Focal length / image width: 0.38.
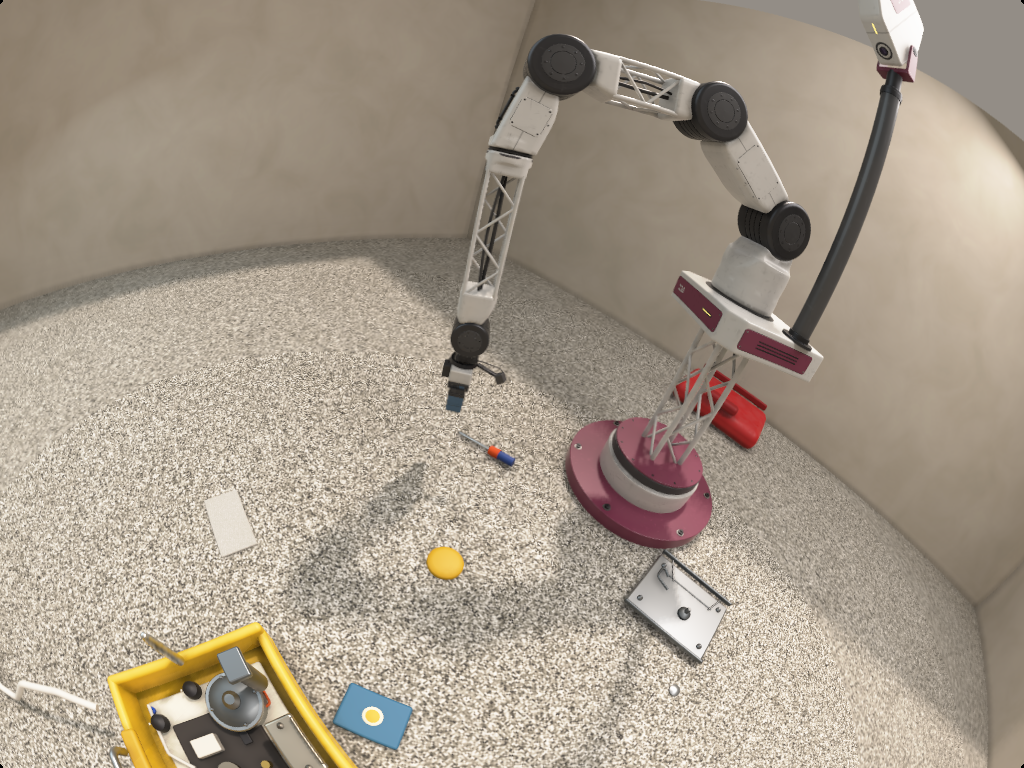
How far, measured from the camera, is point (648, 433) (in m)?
1.229

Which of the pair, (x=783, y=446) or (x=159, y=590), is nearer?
(x=159, y=590)

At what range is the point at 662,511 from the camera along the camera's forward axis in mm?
1086

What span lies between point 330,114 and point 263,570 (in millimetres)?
2562

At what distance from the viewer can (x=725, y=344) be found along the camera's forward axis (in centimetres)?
74.0

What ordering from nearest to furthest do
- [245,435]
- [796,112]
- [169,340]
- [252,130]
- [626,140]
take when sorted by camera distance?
[245,435] → [169,340] → [796,112] → [252,130] → [626,140]

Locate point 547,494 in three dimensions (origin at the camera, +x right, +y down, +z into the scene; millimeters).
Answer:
(106, 329, 1110)

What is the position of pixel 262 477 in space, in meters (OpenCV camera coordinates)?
(-0.665, 0.249, 0.854)

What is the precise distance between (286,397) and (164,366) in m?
0.569

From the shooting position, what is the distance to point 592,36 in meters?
1.950

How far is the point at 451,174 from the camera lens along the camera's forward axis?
111.46 inches

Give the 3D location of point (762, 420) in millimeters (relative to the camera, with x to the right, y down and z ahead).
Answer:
(1310, 191, 1710)

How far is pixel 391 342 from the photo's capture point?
156.6 cm

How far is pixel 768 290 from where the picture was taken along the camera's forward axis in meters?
0.768

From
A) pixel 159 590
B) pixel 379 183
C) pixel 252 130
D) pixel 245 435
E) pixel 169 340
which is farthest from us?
pixel 379 183

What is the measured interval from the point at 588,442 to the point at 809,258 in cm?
163.0

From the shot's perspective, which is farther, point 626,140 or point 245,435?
point 626,140

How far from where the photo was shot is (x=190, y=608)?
509 mm

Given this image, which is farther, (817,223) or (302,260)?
(302,260)

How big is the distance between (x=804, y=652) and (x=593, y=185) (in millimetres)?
2773

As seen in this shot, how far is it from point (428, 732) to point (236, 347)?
1428 mm

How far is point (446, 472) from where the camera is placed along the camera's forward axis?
3.535 ft

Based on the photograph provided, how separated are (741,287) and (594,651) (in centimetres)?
92.7
